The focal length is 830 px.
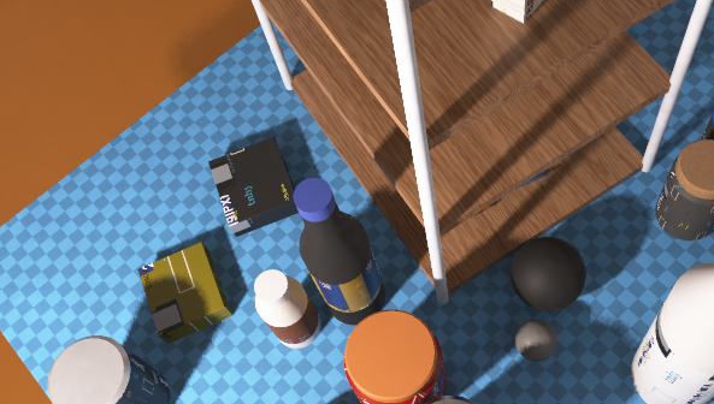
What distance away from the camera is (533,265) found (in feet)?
2.485

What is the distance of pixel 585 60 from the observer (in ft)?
2.428

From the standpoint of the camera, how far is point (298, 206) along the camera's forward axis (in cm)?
63.4

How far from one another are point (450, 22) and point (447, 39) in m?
0.015

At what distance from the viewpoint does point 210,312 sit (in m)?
0.827

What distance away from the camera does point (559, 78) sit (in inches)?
28.97

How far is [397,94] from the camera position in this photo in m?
0.577

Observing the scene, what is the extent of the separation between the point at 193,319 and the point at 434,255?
26.5 centimetres

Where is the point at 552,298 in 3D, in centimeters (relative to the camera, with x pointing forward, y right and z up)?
(75.6, 18.0, -8.9)

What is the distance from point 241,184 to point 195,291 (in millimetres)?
124

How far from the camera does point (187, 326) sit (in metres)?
0.831

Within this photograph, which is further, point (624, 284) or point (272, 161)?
point (272, 161)

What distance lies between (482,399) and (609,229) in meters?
0.219

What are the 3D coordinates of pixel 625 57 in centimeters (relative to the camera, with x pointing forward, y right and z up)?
(73.6, 24.1, 13.0)

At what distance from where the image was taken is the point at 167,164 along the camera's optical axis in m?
0.945
